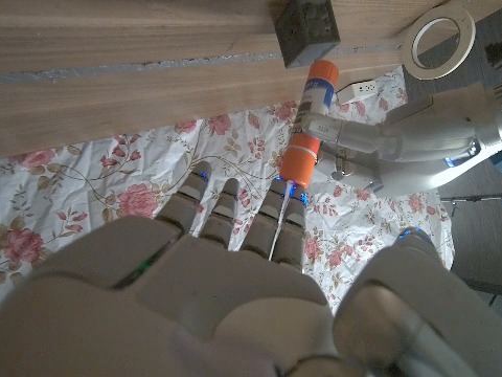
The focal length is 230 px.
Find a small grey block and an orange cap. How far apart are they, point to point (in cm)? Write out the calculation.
Small grey block: at (306, 30), depth ≈ 27.4 cm
Orange cap: at (323, 69), depth ≈ 18.9 cm
Difference in the image plane ≈ 8.4 cm
Depth difference = 27.4 − 18.9 = 8.5 cm
Straight-line distance = √(difference in the image plane² + depth difference²) = √(8.4² + 8.5²) = 12.0 cm
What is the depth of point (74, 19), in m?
0.201
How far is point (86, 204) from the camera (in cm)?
47.2
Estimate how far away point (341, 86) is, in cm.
76.3
